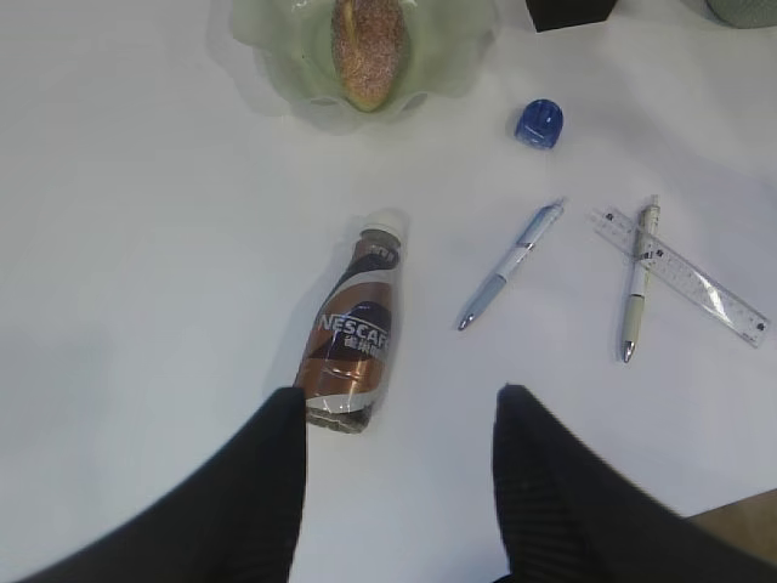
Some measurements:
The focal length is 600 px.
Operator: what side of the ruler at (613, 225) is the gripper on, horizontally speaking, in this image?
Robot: left
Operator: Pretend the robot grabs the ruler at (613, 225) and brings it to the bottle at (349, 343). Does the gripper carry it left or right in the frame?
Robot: left
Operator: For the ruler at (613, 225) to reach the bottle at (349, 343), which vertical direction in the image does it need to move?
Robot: down
